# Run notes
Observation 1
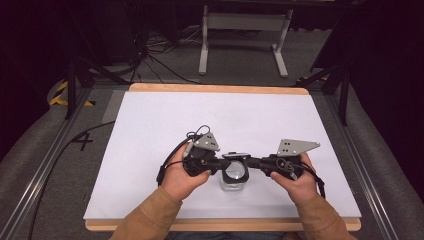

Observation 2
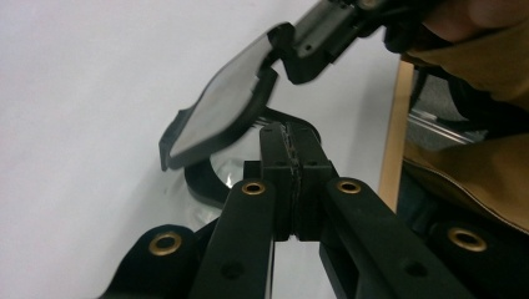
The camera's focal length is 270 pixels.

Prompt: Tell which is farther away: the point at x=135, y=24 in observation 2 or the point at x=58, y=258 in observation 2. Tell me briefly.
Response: The point at x=135, y=24 in observation 2 lies farther out.

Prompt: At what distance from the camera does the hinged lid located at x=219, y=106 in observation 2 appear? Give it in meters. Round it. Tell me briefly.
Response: About 0.15 m.

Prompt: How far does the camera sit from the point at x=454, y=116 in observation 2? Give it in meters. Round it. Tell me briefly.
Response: It's roughly 1.24 m from the lens.

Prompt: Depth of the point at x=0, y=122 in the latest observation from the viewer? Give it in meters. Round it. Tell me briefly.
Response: I'd say 0.23 m.

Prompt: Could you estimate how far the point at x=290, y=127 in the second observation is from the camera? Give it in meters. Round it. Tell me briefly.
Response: About 0.12 m.

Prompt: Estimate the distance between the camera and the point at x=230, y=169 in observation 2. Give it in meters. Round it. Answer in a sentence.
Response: The camera is 0.25 m from the point at x=230, y=169 in observation 2.

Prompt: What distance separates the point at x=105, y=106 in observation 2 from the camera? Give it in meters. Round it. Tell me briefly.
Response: It's about 0.26 m away.

